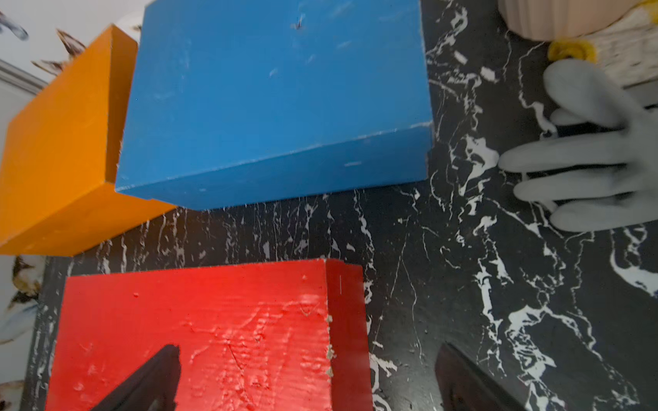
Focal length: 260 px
- the spot at (578, 217) camera distance: 8.5 in.
- depth to the spot at (348, 108): 7.7 in.
- the spot at (456, 95) z-depth: 11.4 in.
- nearest to cam (the spot at (197, 376)|the spot at (541, 226)): The spot at (197, 376).
- the spot at (378, 199) z-depth: 11.5 in.
- the spot at (240, 367) distance from viewpoint: 7.2 in.
